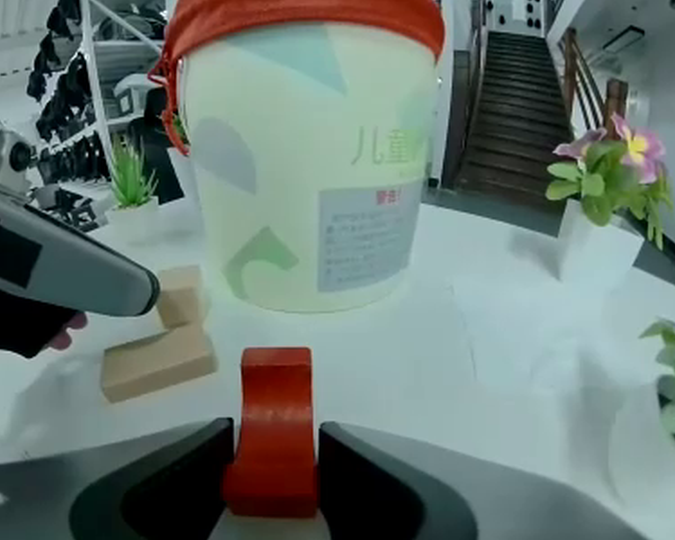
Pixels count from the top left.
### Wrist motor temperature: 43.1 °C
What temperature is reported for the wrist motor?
43.1 °C

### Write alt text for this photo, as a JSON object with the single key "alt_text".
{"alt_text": "Wrist-camera view of a gripper holding a red block above a white table, with a pale bucket, wooden blocks and potted plants nearby."}

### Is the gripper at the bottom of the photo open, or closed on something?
Closed on something

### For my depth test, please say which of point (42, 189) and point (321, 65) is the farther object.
point (42, 189)

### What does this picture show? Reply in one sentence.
A gripper holds a red block over a white table with a pale bucket, light wooden blocks and potted plants, while another gripper reaches in from the left.

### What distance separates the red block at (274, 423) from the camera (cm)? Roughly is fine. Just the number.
10

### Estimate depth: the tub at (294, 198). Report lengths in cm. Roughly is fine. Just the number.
14

